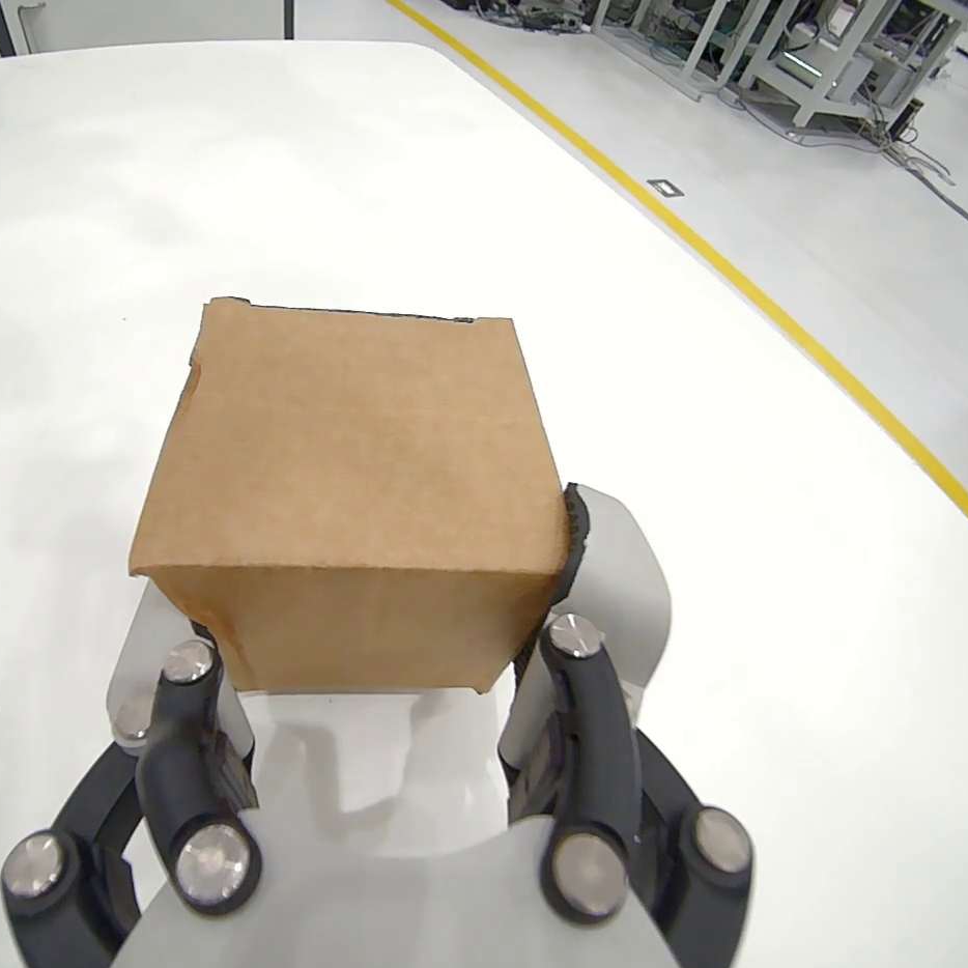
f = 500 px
1. For my lab report, what is the width of the cardboard carton at (347,467)?
around 0.080 m
2. please estimate depth for the cardboard carton at (347,467)
around 0.100 m
